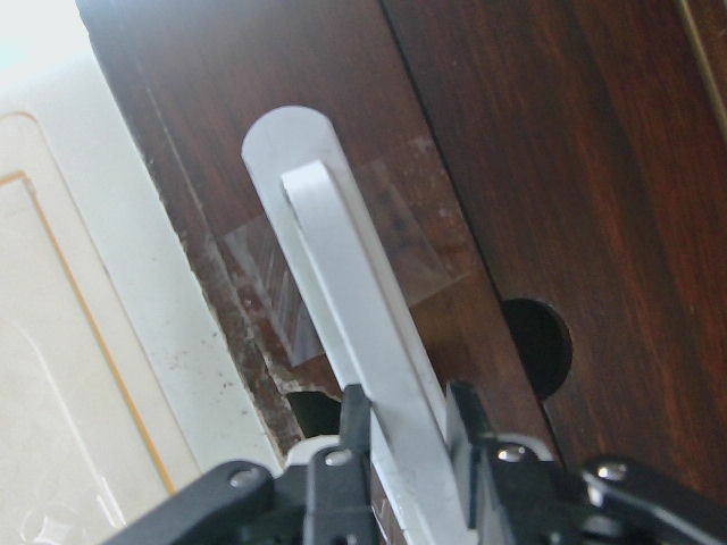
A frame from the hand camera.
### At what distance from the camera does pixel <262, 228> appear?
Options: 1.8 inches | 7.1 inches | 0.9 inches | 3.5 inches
7.1 inches

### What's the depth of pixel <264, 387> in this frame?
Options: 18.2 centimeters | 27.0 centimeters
18.2 centimeters

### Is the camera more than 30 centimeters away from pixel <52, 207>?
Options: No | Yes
No

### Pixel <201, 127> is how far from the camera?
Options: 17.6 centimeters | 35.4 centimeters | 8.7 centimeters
17.6 centimeters

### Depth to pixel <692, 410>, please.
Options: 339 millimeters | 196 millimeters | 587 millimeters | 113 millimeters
196 millimeters

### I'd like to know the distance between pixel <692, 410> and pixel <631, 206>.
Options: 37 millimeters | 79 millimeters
79 millimeters

